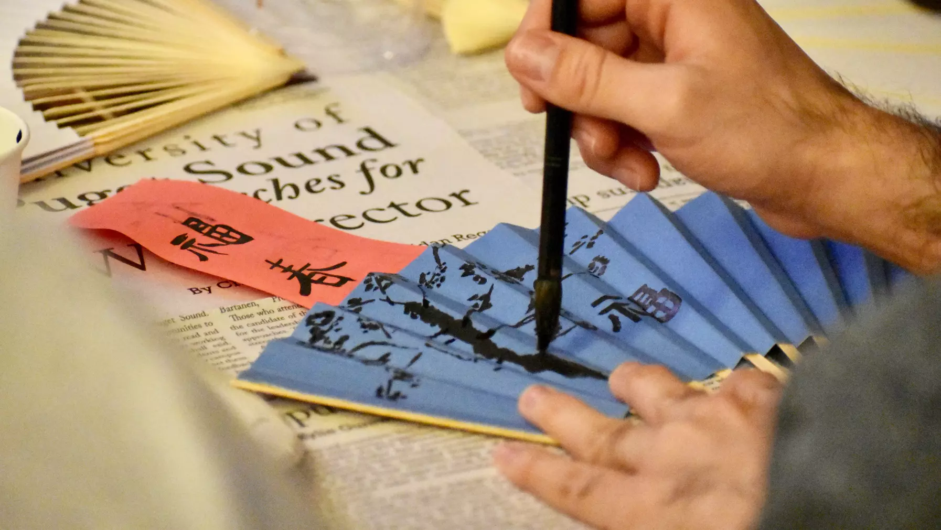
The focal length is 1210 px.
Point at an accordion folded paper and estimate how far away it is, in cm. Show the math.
Position in the image: (607, 315)
Edges: (240, 376), (904, 272)
Apparent size = √((904 - 240)² + (376 - 272)²) = 672 px
Real size ≈ 30.3 cm
Depth = focal length × real size / apparent size = 1210 × 30.3 / 672 = 54.6 cm
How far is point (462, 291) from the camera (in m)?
0.560
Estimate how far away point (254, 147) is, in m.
0.720
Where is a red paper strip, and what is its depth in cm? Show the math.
Position in the image: (245, 239)
Edges: (73, 216), (400, 270)
Apparent size = √((400 - 73)² + (270 - 216)²) = 331 px
Real size ≈ 16.7 cm
Depth = focal length × real size / apparent size = 1210 × 16.7 / 331 = 61.0 cm
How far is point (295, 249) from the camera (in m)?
0.605
